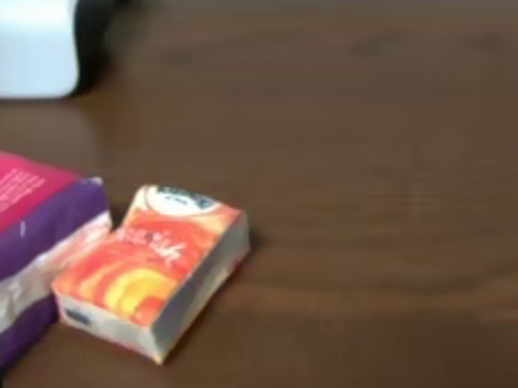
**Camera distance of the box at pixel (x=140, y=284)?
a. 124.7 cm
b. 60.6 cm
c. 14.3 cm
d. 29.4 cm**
d.

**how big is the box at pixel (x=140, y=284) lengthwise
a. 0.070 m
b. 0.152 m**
a.

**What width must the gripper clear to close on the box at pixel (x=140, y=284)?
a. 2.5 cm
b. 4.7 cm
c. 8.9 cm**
b.

